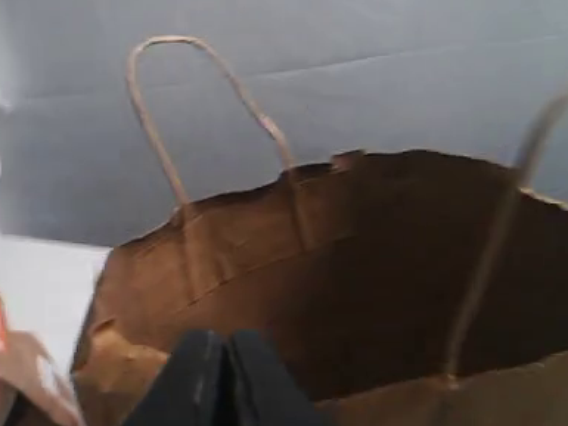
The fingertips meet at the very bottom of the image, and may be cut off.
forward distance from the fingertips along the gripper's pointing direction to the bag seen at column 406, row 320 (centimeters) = 27.8
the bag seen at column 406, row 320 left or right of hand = right
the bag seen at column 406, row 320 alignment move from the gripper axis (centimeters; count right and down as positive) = (11.5, 13.3)
